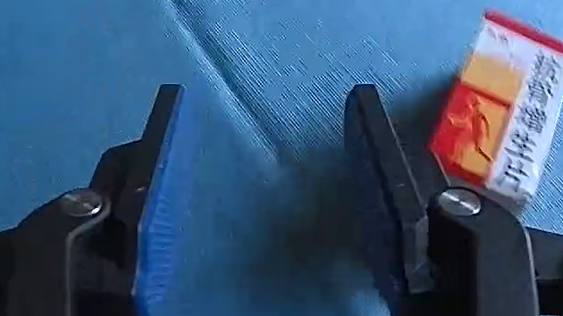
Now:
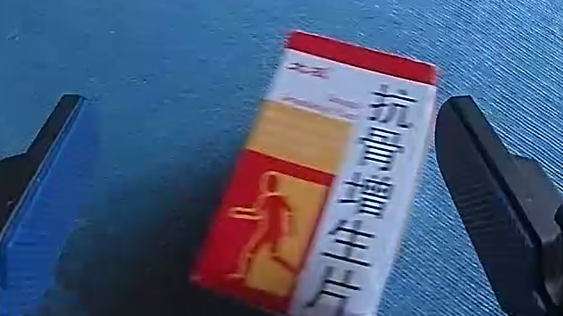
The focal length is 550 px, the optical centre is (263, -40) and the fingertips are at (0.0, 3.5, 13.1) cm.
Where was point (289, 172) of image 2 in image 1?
[485, 97]
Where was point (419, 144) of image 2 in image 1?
out of view
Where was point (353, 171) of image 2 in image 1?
[524, 102]
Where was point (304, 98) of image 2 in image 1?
[495, 52]
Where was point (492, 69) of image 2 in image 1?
out of view
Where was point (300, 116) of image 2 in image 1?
[493, 63]
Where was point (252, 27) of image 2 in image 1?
[443, 7]
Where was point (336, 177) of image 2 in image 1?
[513, 104]
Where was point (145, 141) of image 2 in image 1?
[368, 76]
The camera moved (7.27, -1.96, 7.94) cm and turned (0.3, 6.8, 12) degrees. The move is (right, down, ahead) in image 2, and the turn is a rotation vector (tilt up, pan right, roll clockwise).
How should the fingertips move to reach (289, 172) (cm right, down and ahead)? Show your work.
Same point in image 1: (485, 97)
Lens distortion: too large to triangulate
Depth ~ 14.0 cm
Right of the camera ~ 0.7 cm
Down from the camera ~ 5.7 cm
From the fingertips = (right, down, depth) - fingertips = (0.7, 5.7, 14.0) - (0.0, 3.5, 13.1) = (0.7, 2.2, 0.9) cm
Between the fingers? no
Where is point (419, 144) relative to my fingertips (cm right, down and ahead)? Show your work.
Same point in image 1: out of view, so can't triangulate
Depth ~ 14.2 cm
Right of the camera ~ 4.3 cm
Down from the camera ~ 5.1 cm
From the fingertips = (right, down, depth) - fingertips = (4.3, 5.1, 14.2) - (0.0, 3.5, 13.1) = (4.3, 1.6, 1.1) cm
Between the fingers? no
